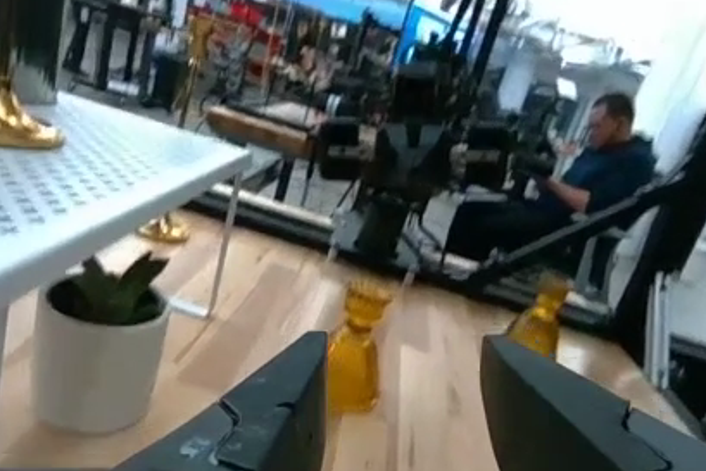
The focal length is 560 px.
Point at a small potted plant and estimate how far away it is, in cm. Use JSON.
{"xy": [100, 326], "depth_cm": 32.1}
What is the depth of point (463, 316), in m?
0.739
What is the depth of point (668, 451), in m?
0.063
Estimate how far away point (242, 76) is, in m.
2.865
